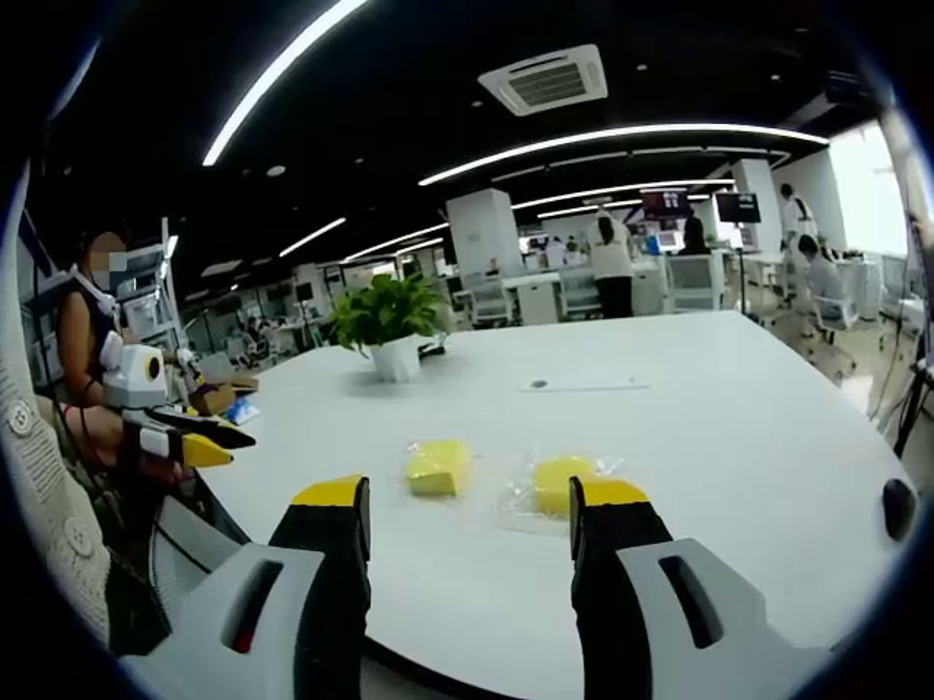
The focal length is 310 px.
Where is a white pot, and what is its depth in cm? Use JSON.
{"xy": [397, 363], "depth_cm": 90.9}
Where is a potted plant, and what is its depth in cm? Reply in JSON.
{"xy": [381, 320], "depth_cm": 80.7}
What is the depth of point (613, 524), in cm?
7.0
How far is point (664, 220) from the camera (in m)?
2.75
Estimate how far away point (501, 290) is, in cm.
348.3
